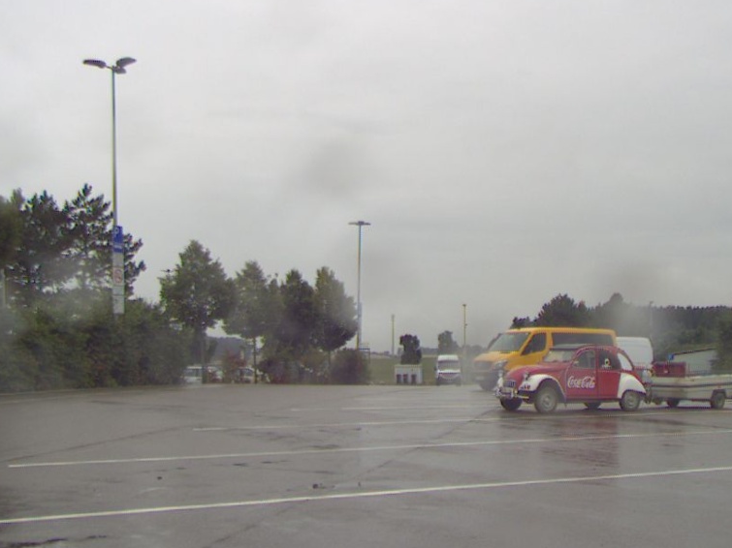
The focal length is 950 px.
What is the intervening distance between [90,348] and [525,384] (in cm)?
1466

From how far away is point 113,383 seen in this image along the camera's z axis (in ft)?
99.5

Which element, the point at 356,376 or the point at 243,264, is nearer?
the point at 243,264

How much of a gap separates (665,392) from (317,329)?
31574 mm

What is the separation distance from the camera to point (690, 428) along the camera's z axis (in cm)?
2298

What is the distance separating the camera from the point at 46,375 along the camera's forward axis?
87.8ft

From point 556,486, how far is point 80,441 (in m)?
6.66

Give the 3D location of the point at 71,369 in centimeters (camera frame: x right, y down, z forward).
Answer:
(-878, 275, 2808)

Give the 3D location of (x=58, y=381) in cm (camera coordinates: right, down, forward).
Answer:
(-892, 302, 2732)

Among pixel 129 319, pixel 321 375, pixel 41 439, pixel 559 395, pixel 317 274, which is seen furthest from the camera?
pixel 317 274

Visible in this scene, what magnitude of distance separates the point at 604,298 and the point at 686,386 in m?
37.1

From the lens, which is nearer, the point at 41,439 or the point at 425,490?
the point at 425,490

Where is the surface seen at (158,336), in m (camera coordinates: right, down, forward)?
(-7.30, 2.11, 33.23)

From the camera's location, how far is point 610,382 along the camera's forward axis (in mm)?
21799

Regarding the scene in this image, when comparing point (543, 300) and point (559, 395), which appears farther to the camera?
point (543, 300)

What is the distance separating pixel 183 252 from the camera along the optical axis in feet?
124

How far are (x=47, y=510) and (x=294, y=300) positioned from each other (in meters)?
41.1

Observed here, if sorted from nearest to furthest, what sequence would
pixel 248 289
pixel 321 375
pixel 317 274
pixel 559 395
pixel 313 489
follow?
pixel 313 489 < pixel 559 395 < pixel 248 289 < pixel 321 375 < pixel 317 274

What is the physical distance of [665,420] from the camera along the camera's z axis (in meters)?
23.1

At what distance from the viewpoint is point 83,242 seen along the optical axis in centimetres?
5918

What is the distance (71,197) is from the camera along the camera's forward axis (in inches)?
2382

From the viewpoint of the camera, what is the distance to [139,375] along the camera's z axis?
3234 centimetres

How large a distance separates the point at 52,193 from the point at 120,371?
3393cm
